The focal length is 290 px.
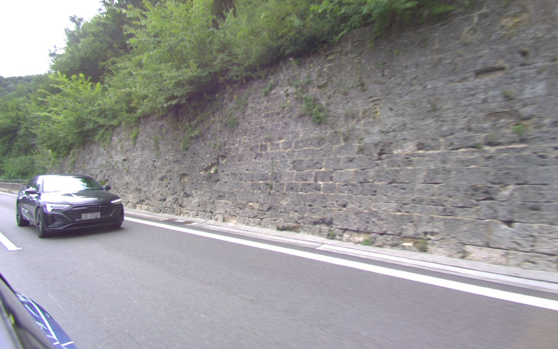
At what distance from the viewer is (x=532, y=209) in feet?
14.5

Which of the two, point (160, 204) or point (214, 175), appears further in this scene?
point (160, 204)

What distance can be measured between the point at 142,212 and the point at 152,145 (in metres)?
3.03

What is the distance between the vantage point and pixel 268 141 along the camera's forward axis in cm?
842

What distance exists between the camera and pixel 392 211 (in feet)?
18.8

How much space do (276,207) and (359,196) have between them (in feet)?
7.49

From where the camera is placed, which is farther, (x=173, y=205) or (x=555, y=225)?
(x=173, y=205)

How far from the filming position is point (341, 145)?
22.3 feet

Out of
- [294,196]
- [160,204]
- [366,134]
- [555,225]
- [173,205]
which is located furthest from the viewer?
[160,204]

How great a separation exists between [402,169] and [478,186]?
4.28 feet

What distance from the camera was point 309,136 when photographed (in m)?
7.46

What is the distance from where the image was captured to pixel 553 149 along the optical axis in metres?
4.42

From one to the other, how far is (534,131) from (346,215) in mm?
3398

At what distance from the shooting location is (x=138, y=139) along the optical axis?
14471 millimetres

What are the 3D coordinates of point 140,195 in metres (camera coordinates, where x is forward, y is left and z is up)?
(12.81, 6.14, -0.90)

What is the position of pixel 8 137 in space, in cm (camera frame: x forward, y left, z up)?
(6693, 6320, 836)

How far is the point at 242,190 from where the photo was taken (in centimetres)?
859

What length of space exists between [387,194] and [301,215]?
82.5 inches

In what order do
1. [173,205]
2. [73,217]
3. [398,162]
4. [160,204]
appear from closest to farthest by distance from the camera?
[398,162]
[73,217]
[173,205]
[160,204]

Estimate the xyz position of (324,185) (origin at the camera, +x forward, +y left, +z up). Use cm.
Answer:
(682, -106, -24)

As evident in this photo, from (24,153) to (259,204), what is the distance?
7771 cm

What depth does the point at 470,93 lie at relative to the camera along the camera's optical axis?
5370 millimetres

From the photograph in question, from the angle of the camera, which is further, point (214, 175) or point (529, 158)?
point (214, 175)
